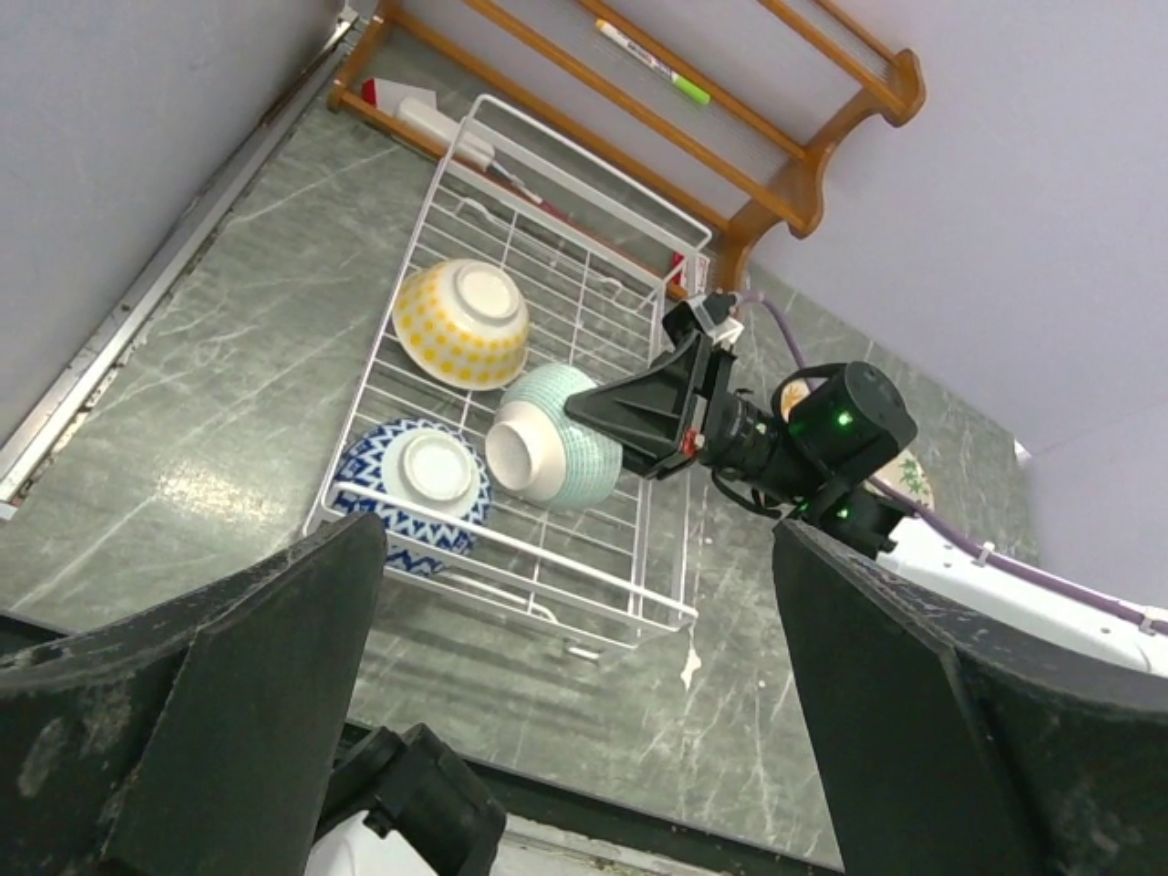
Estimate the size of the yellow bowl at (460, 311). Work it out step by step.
Physical span ~ 10.8 cm
Opposite edges: (393, 324), (528, 324)
Span in the image = 528 - 393 = 135 px
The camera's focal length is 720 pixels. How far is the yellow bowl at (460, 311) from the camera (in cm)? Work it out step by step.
Distance = focal length * physical span / span in the image = 720 * 10.8 / 135 = 57.6 cm
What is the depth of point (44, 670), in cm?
6.3
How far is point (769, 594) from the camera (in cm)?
72.1
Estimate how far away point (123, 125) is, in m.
0.41
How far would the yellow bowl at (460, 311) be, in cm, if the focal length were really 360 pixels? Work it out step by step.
Distance = focal length * physical span / span in the image = 360 * 10.8 / 135 = 28.8 cm
